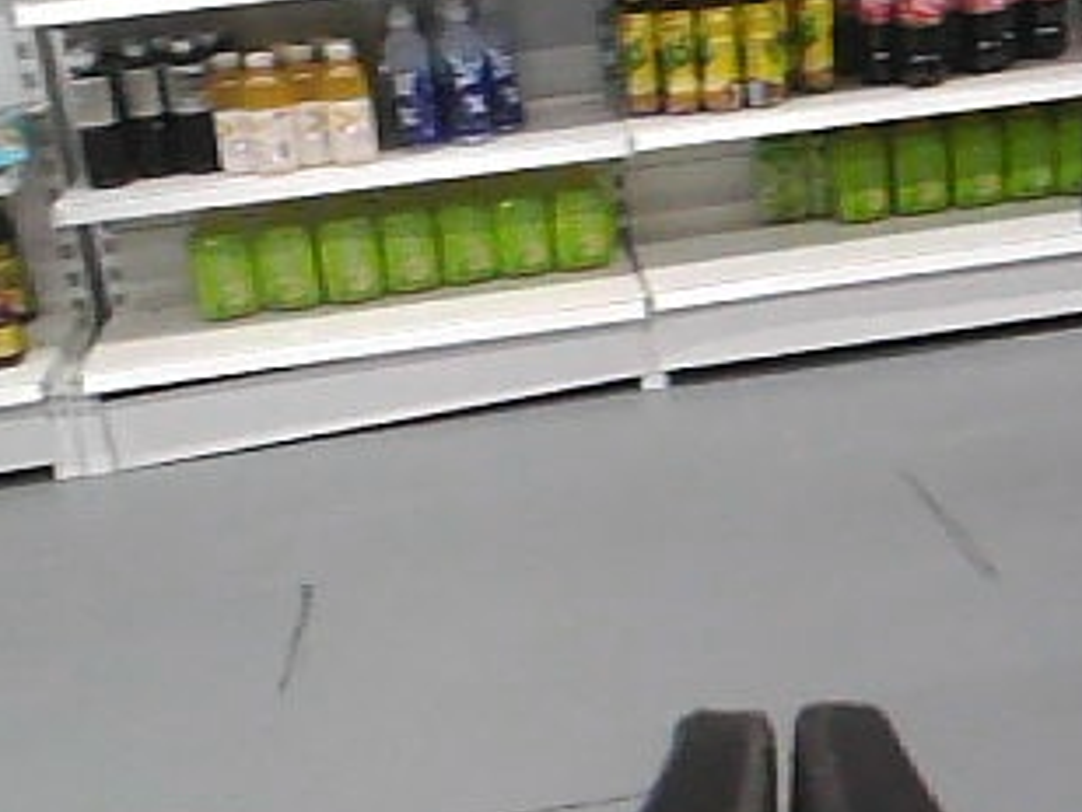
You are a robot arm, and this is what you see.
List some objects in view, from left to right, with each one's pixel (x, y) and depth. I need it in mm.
- white store shelf: [155, 344], 2801 mm
- green jar: [222, 264], 2820 mm
- yellow bottle: [267, 103], 2649 mm
- yellow bottle: [344, 92], 2662 mm
- clear water bottle: [407, 99], 2735 mm
- white store shelf: [565, 131], 2809 mm
- green bottle: [922, 180], 3046 mm
- green bottle: [975, 141], 3031 mm

